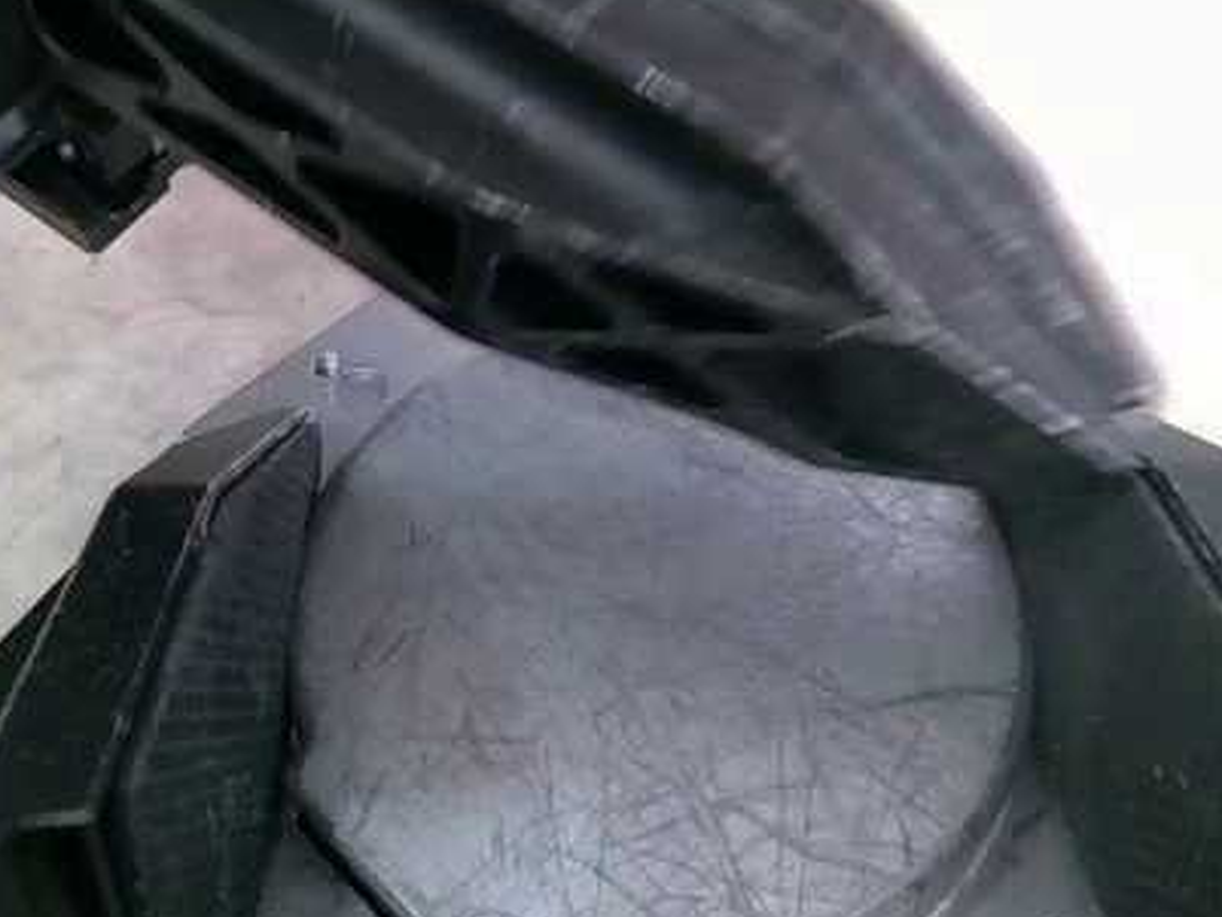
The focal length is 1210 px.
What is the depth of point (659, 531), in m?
0.096
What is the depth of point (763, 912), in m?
0.078
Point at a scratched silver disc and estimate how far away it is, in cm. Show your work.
Pixel: (659, 693)
Endpoints: (301, 621), (992, 821)
Apparent span = sqrt((992 - 301)^2 + (821 - 621)^2) = 719 px
Actual span: about 5.2 cm
Depth = focal length * actual span / apparent span = 1210 * 5.2 / 719 = 8.8 cm
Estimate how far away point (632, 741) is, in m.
0.085
